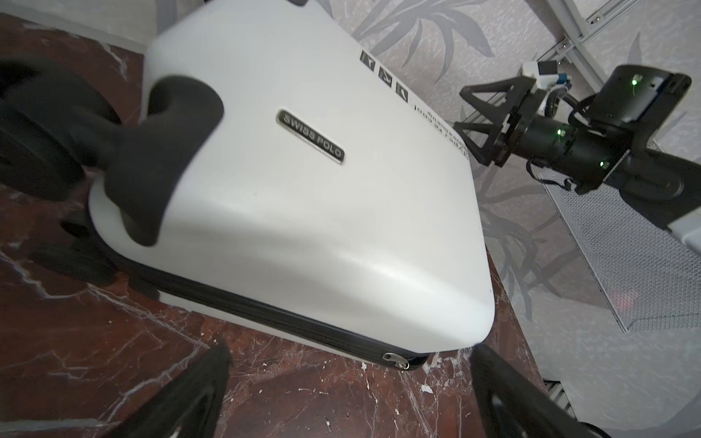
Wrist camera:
Seen from the camera, the spot at pixel (102, 350) lies further off than the spot at pixel (333, 319) by about 3.4 cm.
Seen from the camera, the spot at pixel (253, 35) lies further off than the spot at pixel (222, 92) by about 3.7 cm.
Of the spot at pixel (214, 302) and the spot at pixel (475, 360), the lower depth value goes to the spot at pixel (475, 360).
The estimated depth of the spot at pixel (177, 77) from the camera is 14.5 cm.
